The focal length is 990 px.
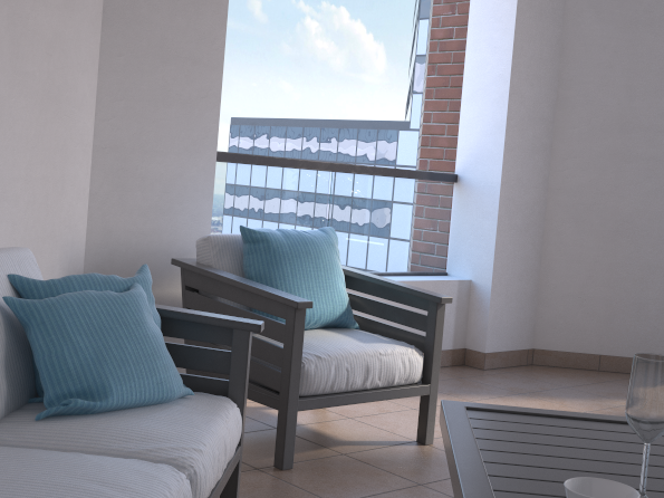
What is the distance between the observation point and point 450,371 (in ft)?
18.2

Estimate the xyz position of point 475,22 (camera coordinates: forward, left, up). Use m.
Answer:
(5.72, -0.84, 1.32)

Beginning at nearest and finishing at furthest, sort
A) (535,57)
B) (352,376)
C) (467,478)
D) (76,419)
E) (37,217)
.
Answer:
(467,478)
(76,419)
(37,217)
(352,376)
(535,57)

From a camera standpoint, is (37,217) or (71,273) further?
(71,273)

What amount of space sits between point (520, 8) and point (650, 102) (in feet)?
3.26

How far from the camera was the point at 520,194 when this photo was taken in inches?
225

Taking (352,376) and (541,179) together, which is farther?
(541,179)

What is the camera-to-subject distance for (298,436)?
3.93 metres

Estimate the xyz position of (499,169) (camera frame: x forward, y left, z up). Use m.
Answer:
(5.59, -0.95, 0.45)

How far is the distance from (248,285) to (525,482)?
5.96ft

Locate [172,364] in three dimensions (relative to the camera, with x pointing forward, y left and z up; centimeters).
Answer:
(262, 42, -30)

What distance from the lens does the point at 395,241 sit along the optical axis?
5.56 meters

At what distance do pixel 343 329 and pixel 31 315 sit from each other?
1772 millimetres

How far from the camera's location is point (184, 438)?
7.59 ft

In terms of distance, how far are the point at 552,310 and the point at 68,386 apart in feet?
13.3

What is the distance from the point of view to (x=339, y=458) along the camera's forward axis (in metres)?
3.67

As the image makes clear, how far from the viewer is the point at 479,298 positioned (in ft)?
18.6

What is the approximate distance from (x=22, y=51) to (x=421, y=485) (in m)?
1.94

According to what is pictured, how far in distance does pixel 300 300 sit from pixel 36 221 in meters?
0.93

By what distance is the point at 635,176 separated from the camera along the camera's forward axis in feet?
19.2

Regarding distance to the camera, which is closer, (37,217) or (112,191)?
(37,217)

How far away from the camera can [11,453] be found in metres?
2.04

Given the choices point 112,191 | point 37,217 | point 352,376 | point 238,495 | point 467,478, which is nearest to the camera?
point 467,478
